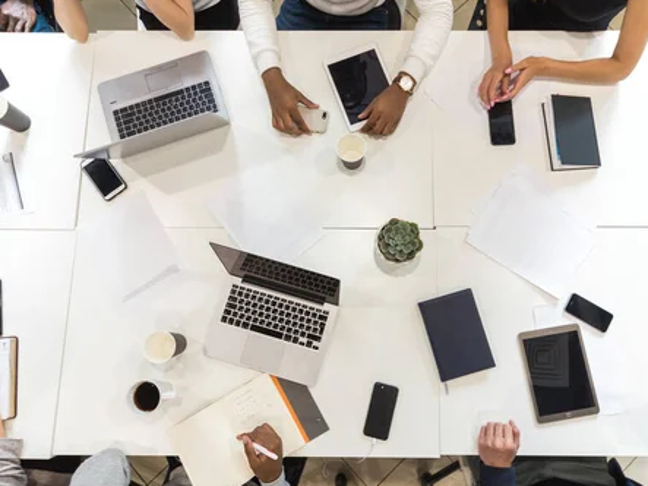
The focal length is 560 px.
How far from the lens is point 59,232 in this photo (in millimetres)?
1629

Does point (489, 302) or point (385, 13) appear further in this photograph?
point (385, 13)

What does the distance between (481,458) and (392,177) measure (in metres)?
0.81

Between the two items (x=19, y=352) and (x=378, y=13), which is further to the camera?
(x=378, y=13)

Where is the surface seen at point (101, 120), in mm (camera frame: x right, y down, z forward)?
(-677, -372, 1708)

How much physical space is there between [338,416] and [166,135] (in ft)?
3.02

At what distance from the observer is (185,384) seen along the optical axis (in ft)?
5.05

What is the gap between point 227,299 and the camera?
5.17ft

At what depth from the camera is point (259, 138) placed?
1.69 m

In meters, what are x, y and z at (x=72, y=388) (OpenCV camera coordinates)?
(-0.69, 0.40, 1.53)

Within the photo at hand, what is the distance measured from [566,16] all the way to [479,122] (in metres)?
0.54

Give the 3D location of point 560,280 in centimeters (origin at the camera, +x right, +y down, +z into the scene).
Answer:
(66, 10, 156)

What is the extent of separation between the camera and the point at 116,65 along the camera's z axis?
1755 mm

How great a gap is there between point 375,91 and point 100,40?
89 cm

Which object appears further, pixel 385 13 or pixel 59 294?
pixel 385 13

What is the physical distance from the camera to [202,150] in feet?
5.51

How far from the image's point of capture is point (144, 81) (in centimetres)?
171

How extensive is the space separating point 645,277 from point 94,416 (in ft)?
5.15

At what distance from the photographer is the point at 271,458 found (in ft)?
4.73

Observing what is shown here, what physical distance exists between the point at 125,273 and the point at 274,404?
1.85 ft

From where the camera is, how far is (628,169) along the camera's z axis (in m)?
1.63
